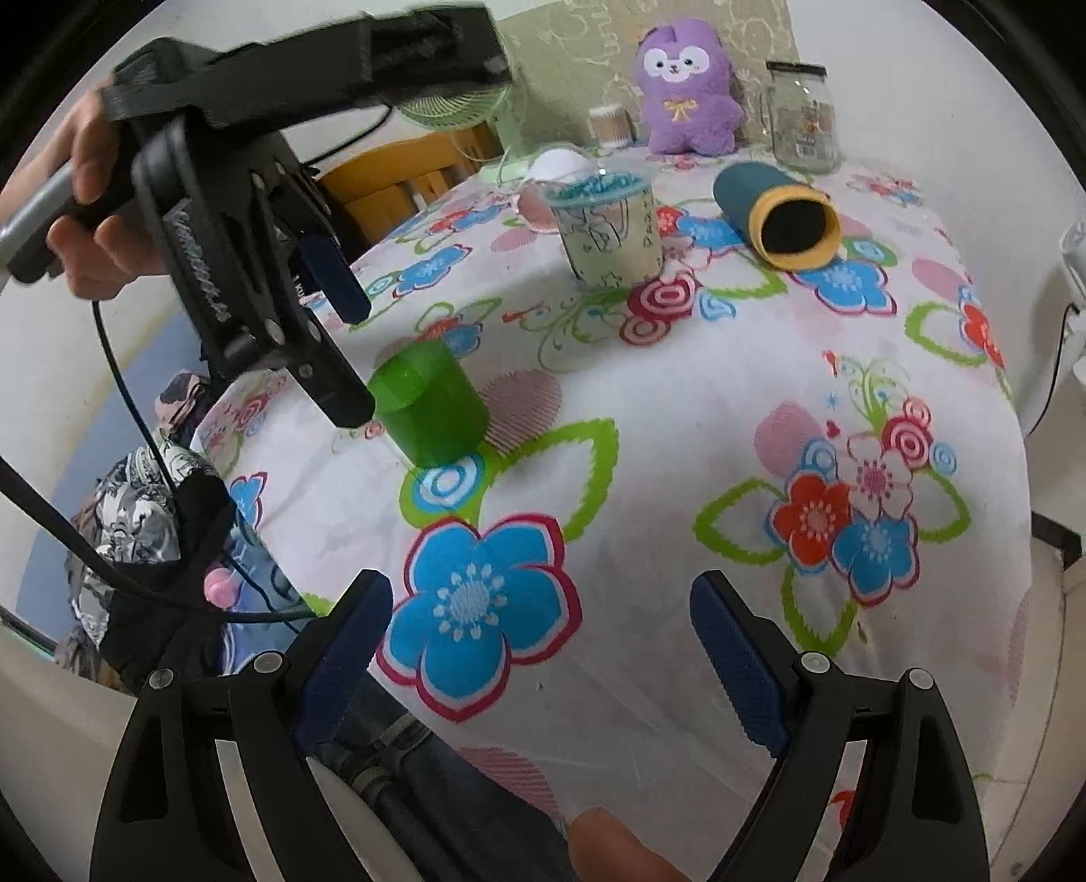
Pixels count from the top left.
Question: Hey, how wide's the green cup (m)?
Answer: 0.047 m.

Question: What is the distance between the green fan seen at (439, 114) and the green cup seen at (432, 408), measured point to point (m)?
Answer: 0.540 m.

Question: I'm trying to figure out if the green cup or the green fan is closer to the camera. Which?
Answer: The green cup.

